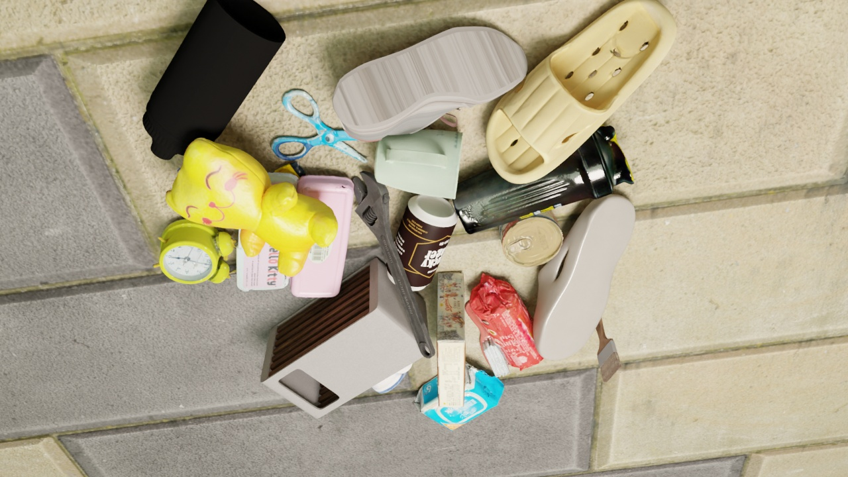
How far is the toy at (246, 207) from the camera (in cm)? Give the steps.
Edge pixels: (183, 159), (331, 244)
Real span ~ 20.5 cm
Span in pixels = sqrt((331 - 183)**2 + (244 - 159)**2) = 171 px
Focal length ~ 610 px
Depth = focal length * real span / span in pixels = 610 * 20.5 / 171 = 73.1 cm
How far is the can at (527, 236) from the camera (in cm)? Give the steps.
Edge pixels: (502, 250), (562, 233)
Real span ~ 8.9 cm
Span in pixels = sqrt((562 - 502)**2 + (250 - 233)**2) = 62 px
Depth = focal length * real span / span in pixels = 610 * 8.9 / 62 = 87.6 cm
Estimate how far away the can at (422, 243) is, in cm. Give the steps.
Edge pixels: (449, 201), (412, 290)
Real span ~ 13.5 cm
Span in pixels = sqrt((449 - 412)**2 + (290 - 201)**2) = 96 px
Depth = focal length * real span / span in pixels = 610 * 13.5 / 96 = 85.8 cm
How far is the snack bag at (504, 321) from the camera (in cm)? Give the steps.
Edge pixels: (481, 273), (522, 369)
Real span ~ 16.2 cm
Span in pixels = sqrt((522 - 481)**2 + (369 - 273)**2) = 104 px
Depth = focal length * real span / span in pixels = 610 * 16.2 / 104 = 95.0 cm
